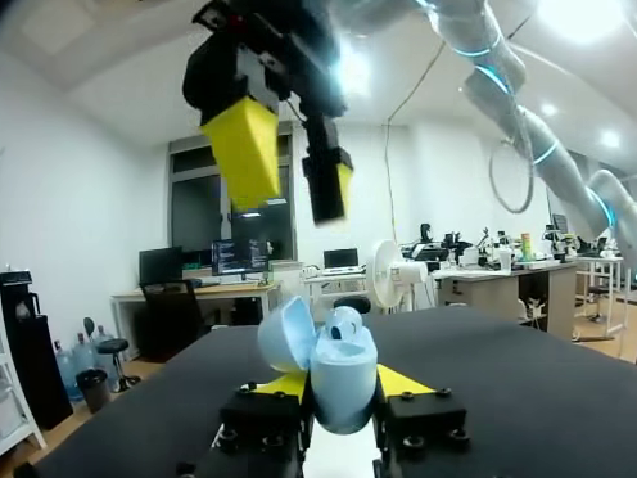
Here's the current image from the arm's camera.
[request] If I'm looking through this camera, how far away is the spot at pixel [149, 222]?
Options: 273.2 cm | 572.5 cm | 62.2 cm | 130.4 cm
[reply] 273.2 cm
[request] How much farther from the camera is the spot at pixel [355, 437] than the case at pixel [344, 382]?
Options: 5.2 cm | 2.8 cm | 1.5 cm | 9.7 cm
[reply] 9.7 cm
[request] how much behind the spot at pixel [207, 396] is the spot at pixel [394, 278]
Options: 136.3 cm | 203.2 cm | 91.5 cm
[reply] 91.5 cm
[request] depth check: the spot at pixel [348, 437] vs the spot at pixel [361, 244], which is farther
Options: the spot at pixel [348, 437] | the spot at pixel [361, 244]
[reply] the spot at pixel [361, 244]
